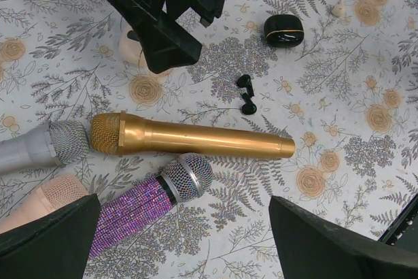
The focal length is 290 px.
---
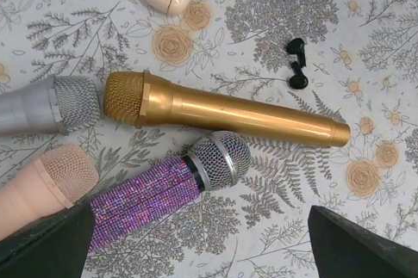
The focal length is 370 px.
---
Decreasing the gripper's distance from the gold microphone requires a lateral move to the left.
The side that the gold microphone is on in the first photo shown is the left.
